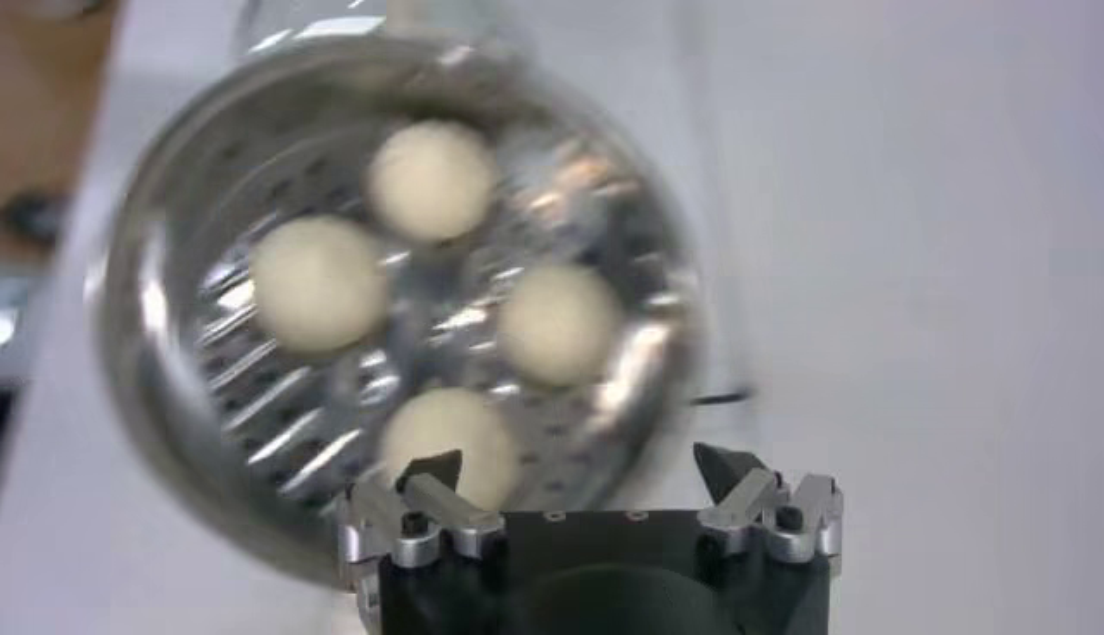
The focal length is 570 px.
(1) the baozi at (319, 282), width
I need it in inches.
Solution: Looks like 2.6 in.
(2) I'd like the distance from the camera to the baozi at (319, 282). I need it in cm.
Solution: The camera is 29.4 cm from the baozi at (319, 282).
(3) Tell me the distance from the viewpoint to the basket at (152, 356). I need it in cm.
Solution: It's about 27.4 cm away.
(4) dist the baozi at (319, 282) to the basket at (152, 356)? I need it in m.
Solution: The distance is about 0.085 m.
